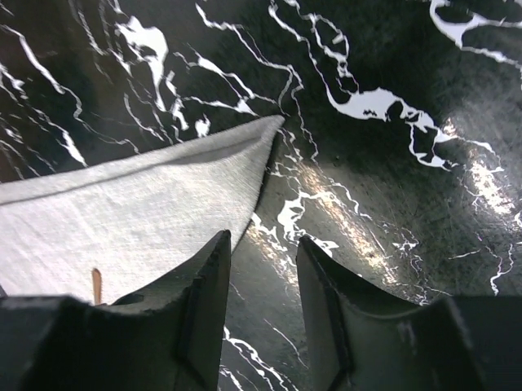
How close are the fingertips to the cloth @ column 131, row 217, distance-wise? Roughly is fine.
Answer:
16 cm
